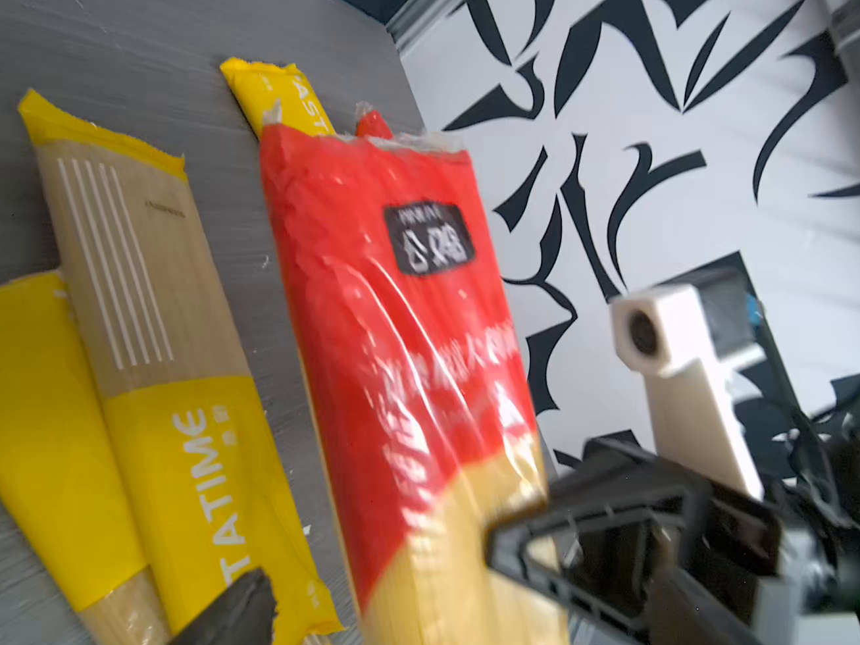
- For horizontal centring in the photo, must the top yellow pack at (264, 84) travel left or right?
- right
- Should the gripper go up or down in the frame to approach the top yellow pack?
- up
